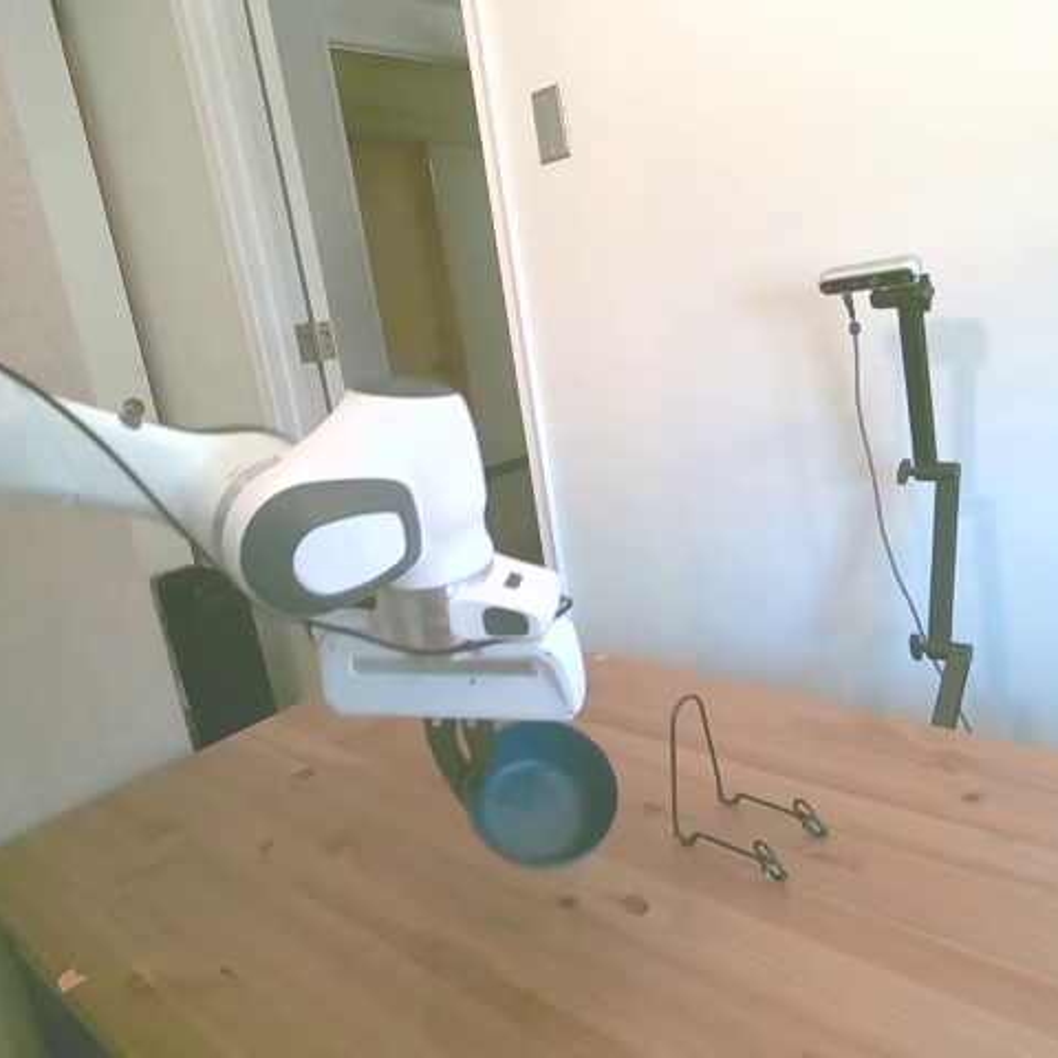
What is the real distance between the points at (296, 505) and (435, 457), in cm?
9.4
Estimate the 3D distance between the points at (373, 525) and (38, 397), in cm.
19.9
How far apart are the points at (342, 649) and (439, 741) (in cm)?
10.6
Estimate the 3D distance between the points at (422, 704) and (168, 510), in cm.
22.4
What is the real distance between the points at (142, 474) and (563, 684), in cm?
31.0
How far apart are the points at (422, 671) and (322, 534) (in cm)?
17.5
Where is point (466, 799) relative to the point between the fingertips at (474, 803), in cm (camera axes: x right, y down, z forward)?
-0.5, -0.8, -1.5
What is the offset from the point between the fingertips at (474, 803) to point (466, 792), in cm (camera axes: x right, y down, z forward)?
-0.5, -1.4, -1.7
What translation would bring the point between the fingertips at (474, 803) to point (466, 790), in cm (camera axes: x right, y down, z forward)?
-0.5, -1.6, -1.8
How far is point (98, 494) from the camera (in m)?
0.531
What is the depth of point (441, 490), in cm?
55.8
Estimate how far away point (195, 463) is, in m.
0.569
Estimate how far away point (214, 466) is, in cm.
56.5
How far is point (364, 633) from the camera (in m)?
0.633
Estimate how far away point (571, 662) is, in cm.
62.0
